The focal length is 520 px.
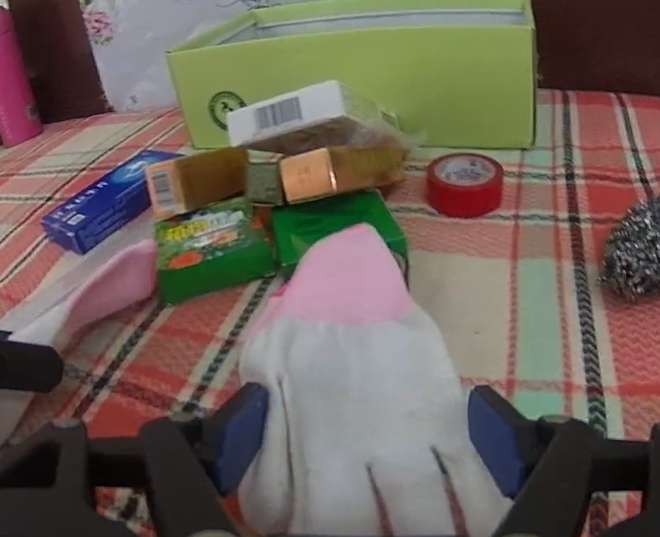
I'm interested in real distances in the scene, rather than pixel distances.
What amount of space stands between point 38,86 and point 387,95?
57.7 cm

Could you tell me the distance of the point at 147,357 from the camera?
231mm

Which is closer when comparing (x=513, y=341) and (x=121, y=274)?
(x=513, y=341)

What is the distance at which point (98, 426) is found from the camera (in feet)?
0.66

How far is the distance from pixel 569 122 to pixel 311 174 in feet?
0.75

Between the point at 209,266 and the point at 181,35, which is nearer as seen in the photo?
the point at 209,266

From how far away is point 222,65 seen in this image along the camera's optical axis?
374mm

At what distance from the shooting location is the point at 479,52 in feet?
1.01

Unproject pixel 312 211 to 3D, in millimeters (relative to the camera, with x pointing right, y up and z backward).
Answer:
(-9, 30, -281)

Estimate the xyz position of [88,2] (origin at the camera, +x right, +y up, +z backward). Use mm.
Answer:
(-304, 325, -542)

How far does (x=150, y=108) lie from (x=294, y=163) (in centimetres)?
43.2

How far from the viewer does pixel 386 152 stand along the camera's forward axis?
0.30m

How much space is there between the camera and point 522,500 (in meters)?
0.07

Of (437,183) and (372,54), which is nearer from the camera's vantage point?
(437,183)

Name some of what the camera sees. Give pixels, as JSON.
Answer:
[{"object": "white-pink glove", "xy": [357, 373]}]

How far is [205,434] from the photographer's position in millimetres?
96

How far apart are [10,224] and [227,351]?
0.946 feet

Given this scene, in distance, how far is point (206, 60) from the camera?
14.78 inches
